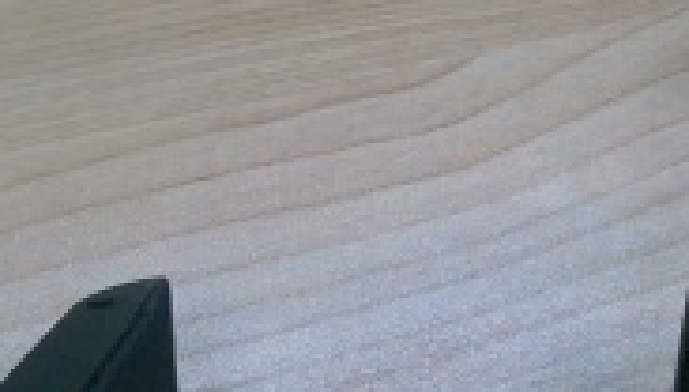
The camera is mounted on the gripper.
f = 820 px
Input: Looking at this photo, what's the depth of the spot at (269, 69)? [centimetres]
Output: 14.8 cm
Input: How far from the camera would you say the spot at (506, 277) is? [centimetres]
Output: 12.3 cm
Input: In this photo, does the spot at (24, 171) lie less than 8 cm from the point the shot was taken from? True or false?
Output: False
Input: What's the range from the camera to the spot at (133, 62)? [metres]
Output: 0.149 m
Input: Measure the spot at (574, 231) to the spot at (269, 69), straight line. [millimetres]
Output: 60 mm
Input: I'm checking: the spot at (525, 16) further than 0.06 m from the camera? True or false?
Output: True
